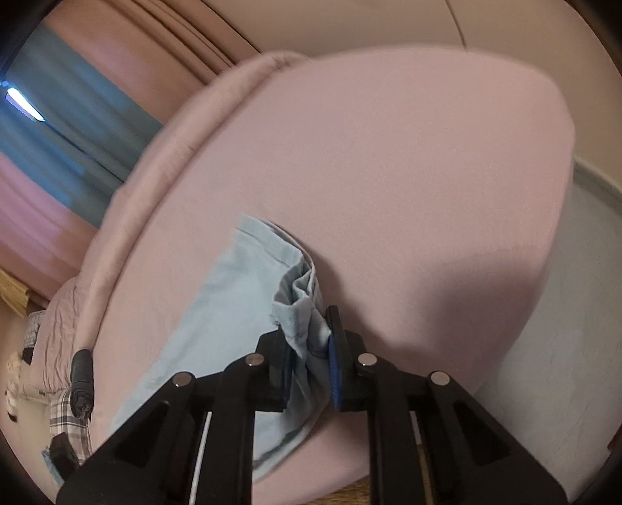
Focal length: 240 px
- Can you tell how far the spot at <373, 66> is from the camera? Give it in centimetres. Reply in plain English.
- About 27.3 cm from the camera.
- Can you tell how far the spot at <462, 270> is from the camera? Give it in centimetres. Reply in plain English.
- About 11.1 cm from the camera.
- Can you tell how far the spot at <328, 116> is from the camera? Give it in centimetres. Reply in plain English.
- About 25.6 cm from the camera.
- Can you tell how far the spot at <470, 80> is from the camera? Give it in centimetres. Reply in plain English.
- About 16.1 cm from the camera.
